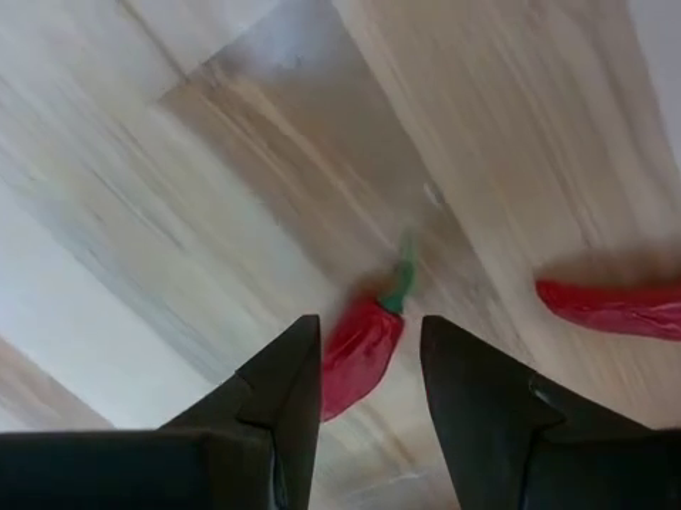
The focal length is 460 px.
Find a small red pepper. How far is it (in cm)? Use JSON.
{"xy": [360, 347], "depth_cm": 11.5}
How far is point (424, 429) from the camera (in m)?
0.14
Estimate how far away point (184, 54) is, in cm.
9.1
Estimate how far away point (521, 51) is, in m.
0.09
